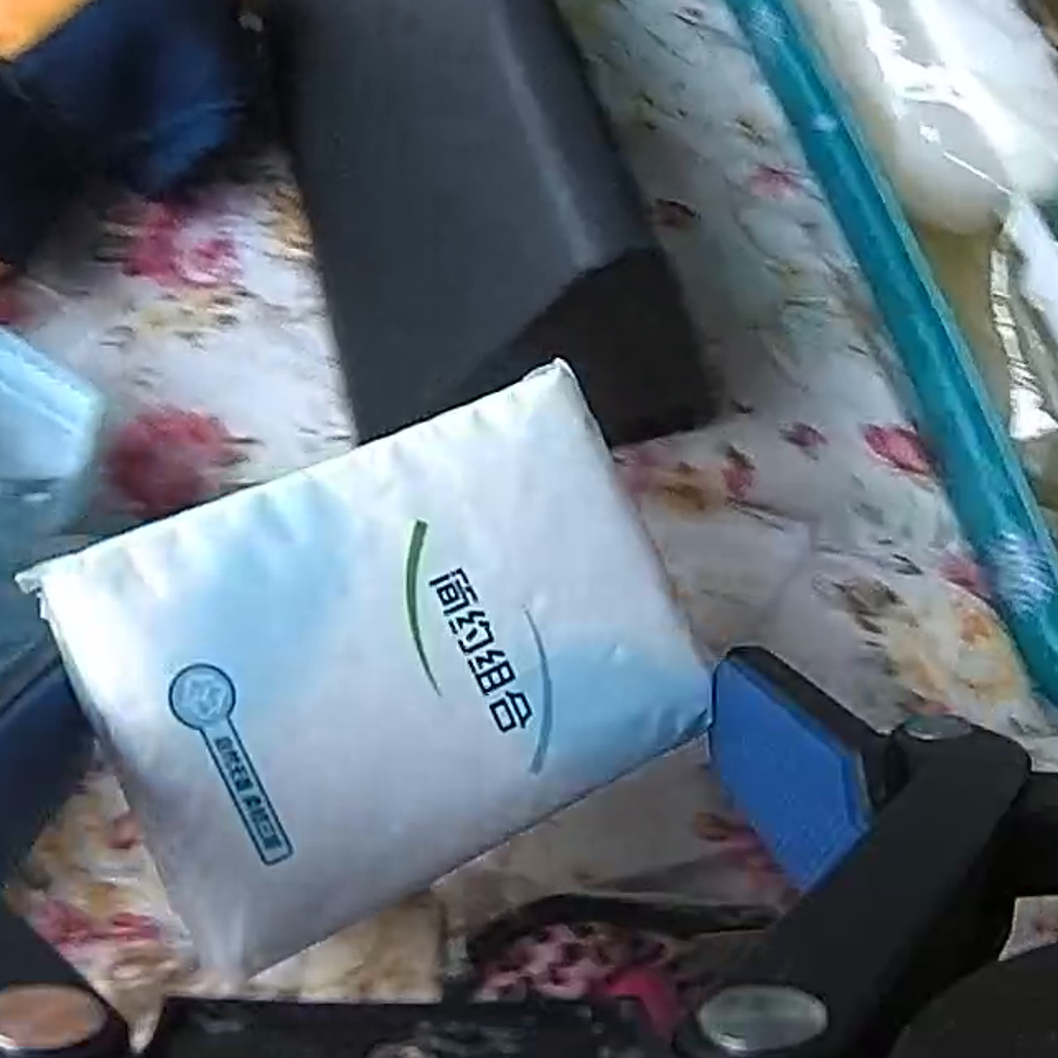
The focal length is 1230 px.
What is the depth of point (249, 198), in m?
0.247
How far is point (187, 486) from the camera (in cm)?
21.5
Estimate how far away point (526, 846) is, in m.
0.179
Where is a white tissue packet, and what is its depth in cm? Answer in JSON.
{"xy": [345, 674], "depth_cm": 12.9}
